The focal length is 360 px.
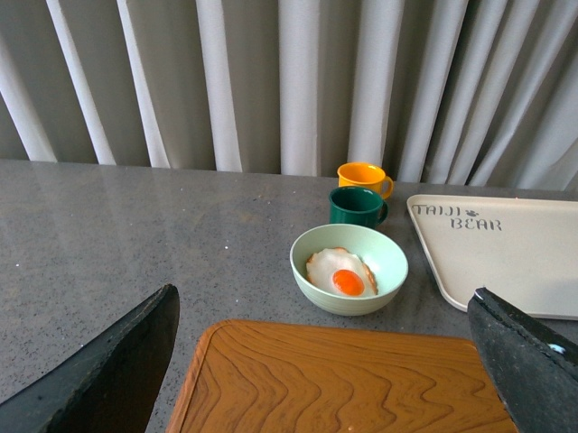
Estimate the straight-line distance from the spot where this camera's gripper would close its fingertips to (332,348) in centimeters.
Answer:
27.1

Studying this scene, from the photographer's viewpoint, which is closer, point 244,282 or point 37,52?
point 244,282

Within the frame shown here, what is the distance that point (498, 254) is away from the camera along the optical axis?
49.6cm

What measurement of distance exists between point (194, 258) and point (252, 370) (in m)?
0.200

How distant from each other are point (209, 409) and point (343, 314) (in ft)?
0.508

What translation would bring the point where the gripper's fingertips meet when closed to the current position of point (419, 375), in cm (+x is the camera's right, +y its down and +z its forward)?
(11.0, 11.9, 22.4)

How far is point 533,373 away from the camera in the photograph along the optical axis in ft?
0.249

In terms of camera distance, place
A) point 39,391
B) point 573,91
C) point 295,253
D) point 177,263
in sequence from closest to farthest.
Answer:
point 39,391 → point 295,253 → point 177,263 → point 573,91

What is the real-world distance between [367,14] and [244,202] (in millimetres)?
347

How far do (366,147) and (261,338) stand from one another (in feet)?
1.405

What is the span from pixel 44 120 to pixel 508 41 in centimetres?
82.0

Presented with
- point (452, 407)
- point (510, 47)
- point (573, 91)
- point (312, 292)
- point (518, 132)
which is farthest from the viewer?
point (518, 132)

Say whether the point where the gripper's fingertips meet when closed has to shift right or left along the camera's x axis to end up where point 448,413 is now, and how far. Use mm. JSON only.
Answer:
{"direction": "right", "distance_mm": 124}

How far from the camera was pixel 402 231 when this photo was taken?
21.35 inches

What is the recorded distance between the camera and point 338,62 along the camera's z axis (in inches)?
23.36

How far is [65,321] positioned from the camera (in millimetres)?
389

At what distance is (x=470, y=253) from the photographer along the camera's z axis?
497 mm

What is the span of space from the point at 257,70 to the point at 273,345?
1.538 feet

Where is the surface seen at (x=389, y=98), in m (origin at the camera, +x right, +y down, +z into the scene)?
(0.170, -0.207, 0.603)

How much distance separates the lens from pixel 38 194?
63.2cm

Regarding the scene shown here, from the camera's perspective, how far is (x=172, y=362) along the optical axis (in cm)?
34.5

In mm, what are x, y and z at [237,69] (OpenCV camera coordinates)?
(-85, -252, 590)

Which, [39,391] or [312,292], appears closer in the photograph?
[39,391]

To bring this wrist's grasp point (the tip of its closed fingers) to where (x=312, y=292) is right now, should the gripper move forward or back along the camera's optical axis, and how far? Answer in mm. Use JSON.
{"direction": "forward", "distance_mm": 263}

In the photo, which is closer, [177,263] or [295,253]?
[295,253]

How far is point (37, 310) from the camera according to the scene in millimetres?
401

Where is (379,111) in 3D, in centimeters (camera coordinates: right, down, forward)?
(15.5, -18.8, 61.0)
